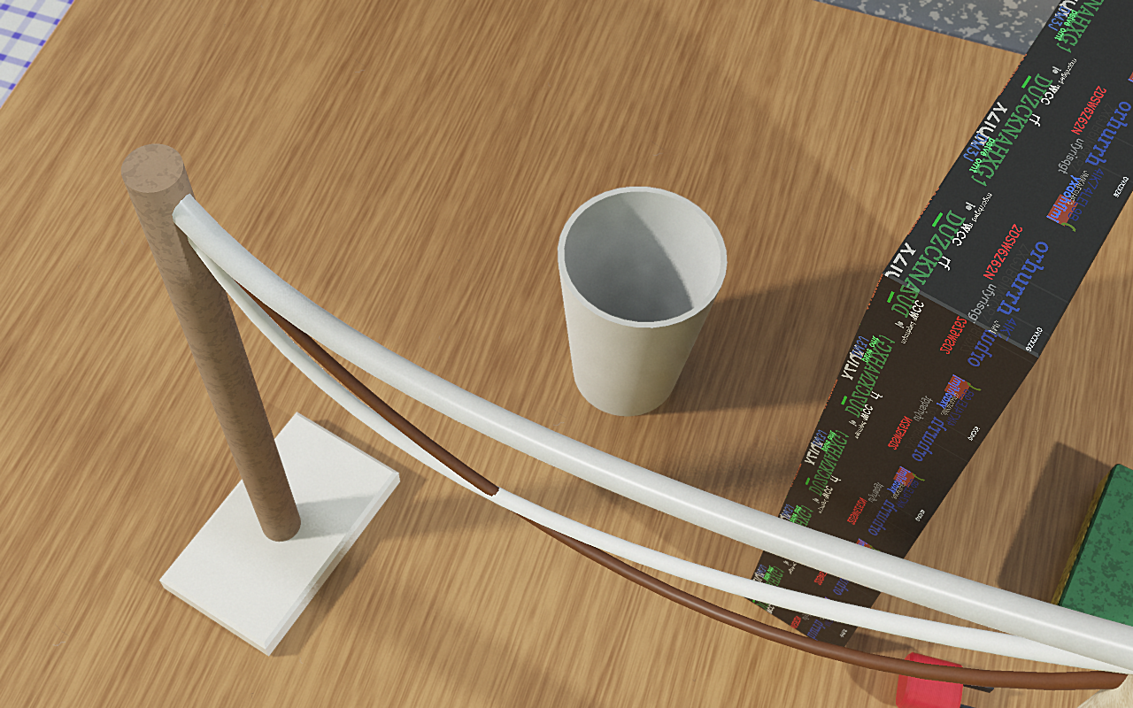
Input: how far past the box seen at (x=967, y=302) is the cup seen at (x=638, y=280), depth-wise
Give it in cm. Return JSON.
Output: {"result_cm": 30.5}
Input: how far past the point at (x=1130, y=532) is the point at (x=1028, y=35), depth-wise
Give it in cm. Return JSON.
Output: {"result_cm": 20.3}
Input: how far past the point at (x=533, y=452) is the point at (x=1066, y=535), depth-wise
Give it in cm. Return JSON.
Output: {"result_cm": 28.9}
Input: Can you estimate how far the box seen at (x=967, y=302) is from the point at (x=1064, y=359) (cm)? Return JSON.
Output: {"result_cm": 37.6}
